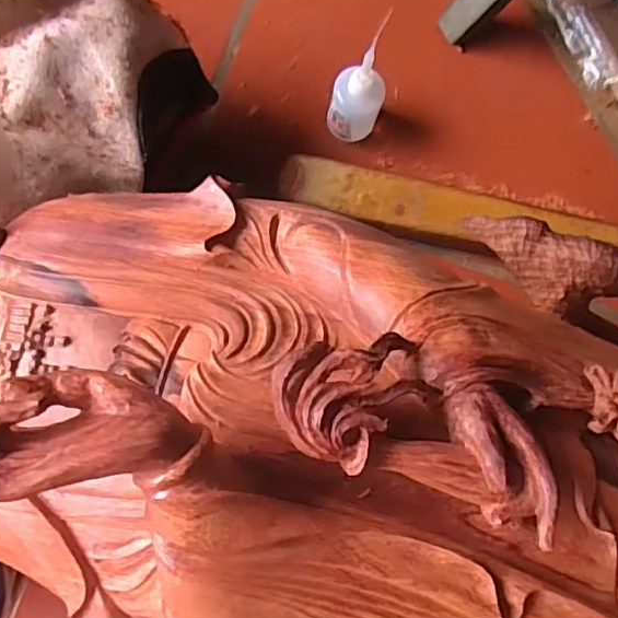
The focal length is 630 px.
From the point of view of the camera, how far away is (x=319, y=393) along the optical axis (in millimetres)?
166

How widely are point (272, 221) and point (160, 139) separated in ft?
0.64

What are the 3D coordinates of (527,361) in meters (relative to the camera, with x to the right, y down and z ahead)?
(0.069, 0.017, 0.199)

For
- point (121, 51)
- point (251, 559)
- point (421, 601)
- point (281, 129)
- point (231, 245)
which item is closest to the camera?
point (251, 559)

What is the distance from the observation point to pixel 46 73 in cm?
32.1

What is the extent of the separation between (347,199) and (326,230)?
0.767 ft

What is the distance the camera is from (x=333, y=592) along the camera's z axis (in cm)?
17.5

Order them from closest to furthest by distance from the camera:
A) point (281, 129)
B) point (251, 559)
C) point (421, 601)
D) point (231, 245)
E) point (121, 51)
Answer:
point (251, 559), point (421, 601), point (231, 245), point (121, 51), point (281, 129)

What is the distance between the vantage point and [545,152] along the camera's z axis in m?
0.49

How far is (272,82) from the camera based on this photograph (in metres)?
0.48

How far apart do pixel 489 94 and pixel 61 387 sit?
1.437 ft

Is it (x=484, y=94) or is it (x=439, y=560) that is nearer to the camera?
(x=439, y=560)

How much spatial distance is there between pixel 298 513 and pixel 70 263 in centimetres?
11.9

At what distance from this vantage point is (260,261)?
224mm

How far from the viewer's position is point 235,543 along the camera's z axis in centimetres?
15.9

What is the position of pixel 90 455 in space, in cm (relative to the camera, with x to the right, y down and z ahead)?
(-4.9, 3.3, 14.1)

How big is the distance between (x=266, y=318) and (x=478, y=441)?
7.7 centimetres

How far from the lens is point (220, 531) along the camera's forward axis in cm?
15.7

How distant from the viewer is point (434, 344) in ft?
0.62

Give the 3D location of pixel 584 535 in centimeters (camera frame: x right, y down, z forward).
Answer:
(9.0, 7.4, 20.6)

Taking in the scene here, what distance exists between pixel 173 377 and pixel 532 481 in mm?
112

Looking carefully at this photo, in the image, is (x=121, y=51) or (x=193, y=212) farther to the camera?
(x=121, y=51)

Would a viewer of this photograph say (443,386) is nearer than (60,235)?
Yes
